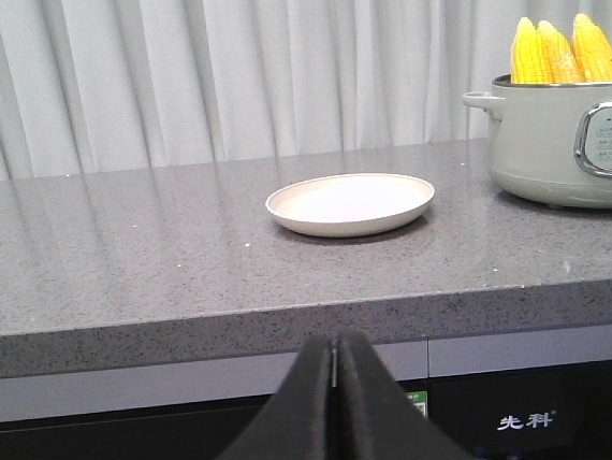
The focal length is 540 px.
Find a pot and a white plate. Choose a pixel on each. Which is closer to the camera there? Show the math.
Pot: at (583, 144), depth: about 52.2 cm
White plate: at (349, 204), depth: about 65.8 cm
Comparison: 52.2 < 65.8
Closer to the camera: pot
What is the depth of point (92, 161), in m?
1.038
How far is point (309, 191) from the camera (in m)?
0.686
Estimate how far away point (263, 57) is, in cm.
99.2
